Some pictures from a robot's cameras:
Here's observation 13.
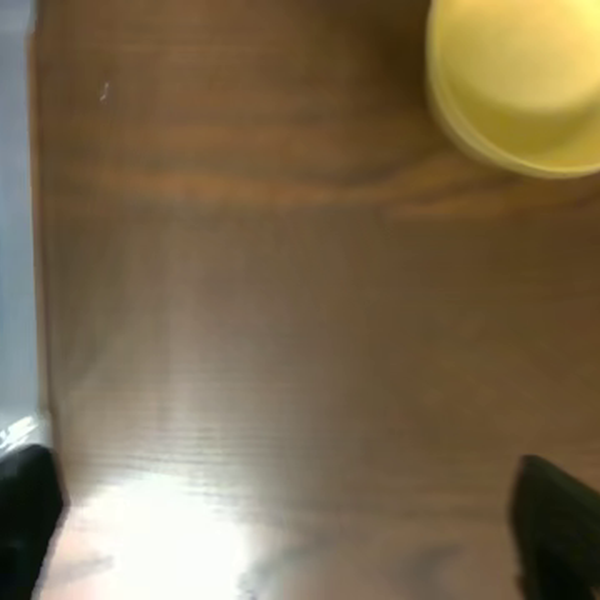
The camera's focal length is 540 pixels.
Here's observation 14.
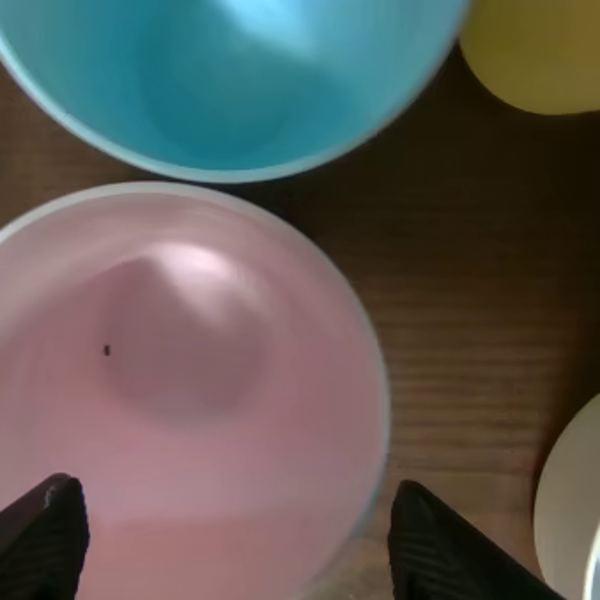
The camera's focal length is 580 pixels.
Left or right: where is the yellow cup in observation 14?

right

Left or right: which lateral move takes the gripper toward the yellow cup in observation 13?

right

